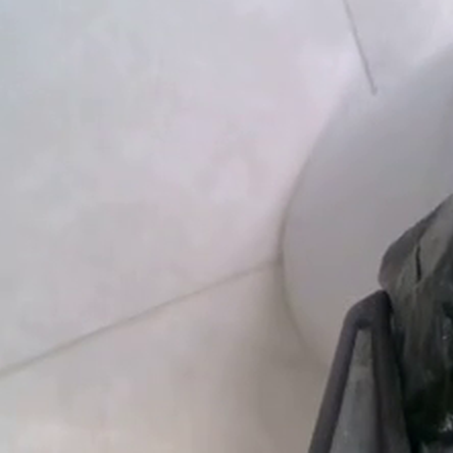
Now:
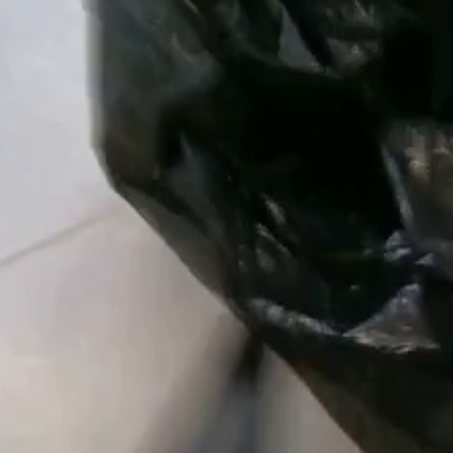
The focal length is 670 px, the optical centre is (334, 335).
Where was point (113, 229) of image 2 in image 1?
[198, 308]
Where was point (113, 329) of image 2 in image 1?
[189, 405]
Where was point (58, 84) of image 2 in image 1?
[161, 167]
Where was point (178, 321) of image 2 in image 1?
[252, 400]
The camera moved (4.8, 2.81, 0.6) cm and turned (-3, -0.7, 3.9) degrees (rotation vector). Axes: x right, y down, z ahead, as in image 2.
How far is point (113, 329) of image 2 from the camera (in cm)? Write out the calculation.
Match in image 1: (189, 405)
Lens distortion: small
Corrected for the turn = (189, 405) rotated by (3, 0.7, -3.9) degrees = (202, 379)
Shift in x = 202 - 113 = 89 px
Pixels from centre = 202 - 334 = -132 px
Depth = (focal length * move right - pixels from centre * move ahead) / shift = (670 * 4.8 - (-132) * 0.6) / 89 = (3216 - (-79.2)) / 89 = 3295.2 / 89 = 37.0 cm
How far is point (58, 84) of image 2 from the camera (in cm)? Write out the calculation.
Match in image 1: (161, 167)
Lens distortion: small
Corrected for the turn = (161, 167) rotated by (3, 0.7, -3.9) degrees = (155, 142)
Shift in x = 155 - 58 = 97 px
Pixels from centre = 155 - 334 = -179 px
Depth = (focal length * move right - pixels from centre * move ahead) / shift = (670 * 4.8 - (-179) * 0.6) / 97 = (3216 - (-107.4)) / 97 = 3323.4 / 97 = 34.3 cm
